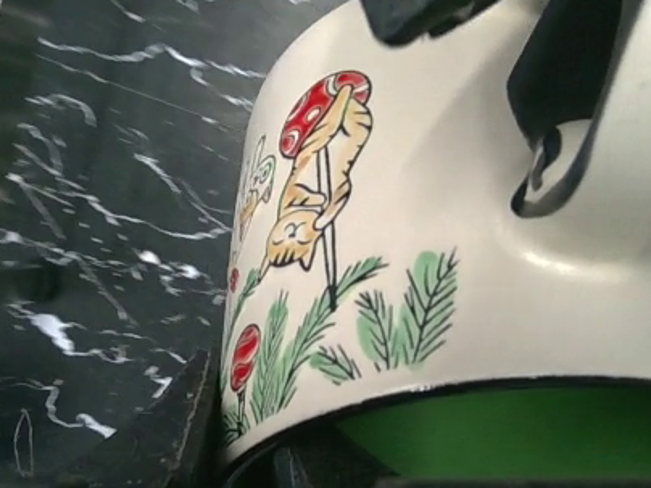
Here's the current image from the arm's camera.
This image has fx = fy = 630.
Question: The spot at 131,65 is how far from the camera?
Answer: about 0.294 metres

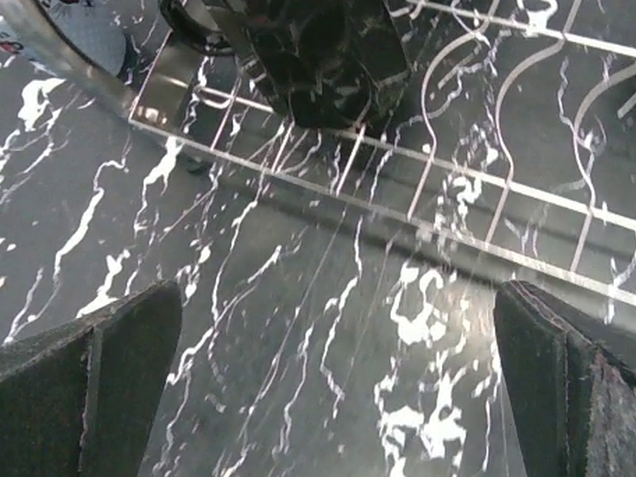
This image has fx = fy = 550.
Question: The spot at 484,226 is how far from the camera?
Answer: about 0.292 metres

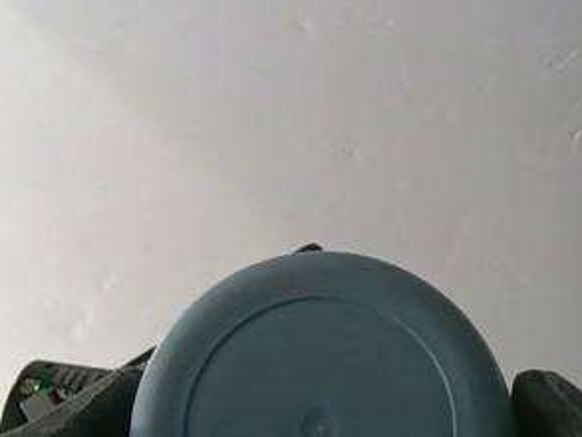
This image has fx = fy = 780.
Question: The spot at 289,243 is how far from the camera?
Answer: about 0.720 metres

